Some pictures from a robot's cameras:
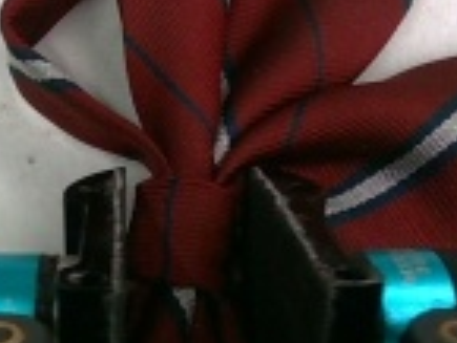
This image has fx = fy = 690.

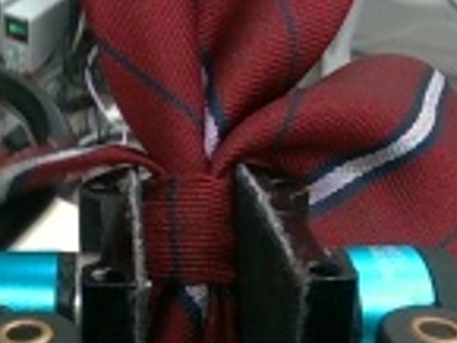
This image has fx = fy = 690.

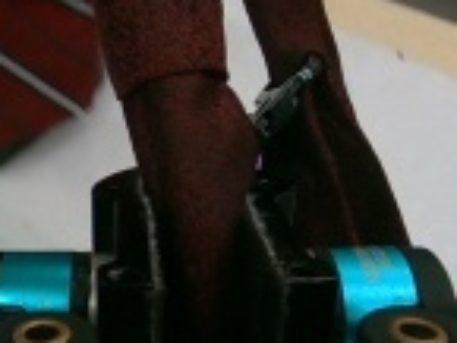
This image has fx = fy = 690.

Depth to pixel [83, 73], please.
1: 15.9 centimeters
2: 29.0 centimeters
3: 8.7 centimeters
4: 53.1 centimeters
2
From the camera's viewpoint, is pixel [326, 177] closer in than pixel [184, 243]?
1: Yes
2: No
2
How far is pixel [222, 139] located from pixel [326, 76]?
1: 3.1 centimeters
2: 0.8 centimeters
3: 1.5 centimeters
1
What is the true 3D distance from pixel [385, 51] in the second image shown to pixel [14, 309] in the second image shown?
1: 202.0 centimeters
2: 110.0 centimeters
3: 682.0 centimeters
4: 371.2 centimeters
1
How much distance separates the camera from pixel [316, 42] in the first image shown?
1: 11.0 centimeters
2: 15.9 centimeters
1
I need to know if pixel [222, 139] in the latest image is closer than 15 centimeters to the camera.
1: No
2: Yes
2
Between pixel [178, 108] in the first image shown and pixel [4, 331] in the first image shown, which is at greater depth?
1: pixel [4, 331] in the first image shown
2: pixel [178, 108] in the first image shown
2
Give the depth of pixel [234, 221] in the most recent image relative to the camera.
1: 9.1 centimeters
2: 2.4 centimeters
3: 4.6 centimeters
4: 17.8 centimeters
1
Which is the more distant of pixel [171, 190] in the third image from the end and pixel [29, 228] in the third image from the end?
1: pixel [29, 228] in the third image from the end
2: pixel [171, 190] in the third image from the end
1
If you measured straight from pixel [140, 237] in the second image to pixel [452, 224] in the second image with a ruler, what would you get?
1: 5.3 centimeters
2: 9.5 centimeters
1
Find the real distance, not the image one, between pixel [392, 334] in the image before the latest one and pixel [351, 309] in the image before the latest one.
0.7 centimeters
